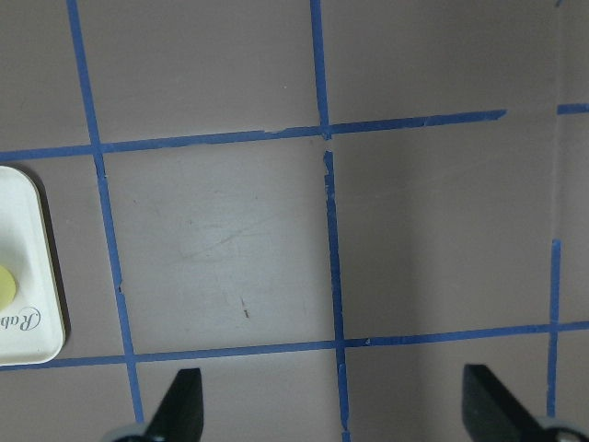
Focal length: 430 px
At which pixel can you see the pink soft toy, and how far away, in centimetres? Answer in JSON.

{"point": null, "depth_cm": null}

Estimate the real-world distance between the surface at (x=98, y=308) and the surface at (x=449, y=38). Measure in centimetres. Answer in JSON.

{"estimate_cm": 47.0}

